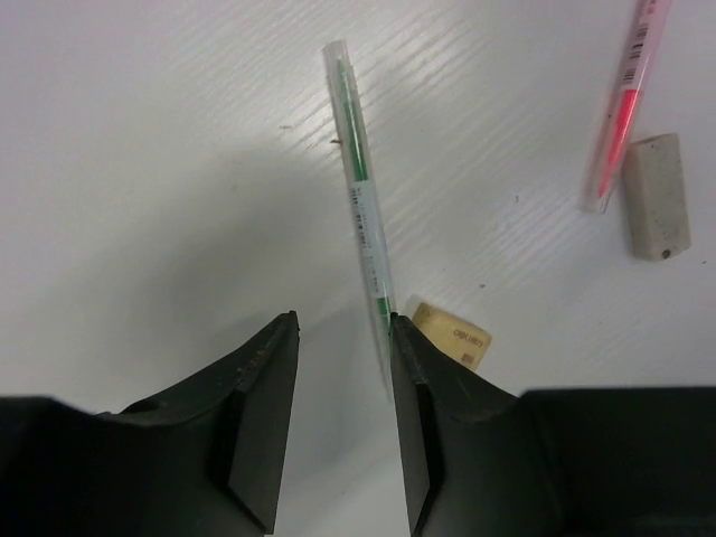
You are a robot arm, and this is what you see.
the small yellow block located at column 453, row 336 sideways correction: 4.6 cm to the right.
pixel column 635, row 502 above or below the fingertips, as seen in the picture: Below.
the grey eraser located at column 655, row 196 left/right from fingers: 13.6 cm to the right.
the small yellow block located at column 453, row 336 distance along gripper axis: 1.6 cm.
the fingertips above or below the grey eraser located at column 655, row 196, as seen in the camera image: Below.
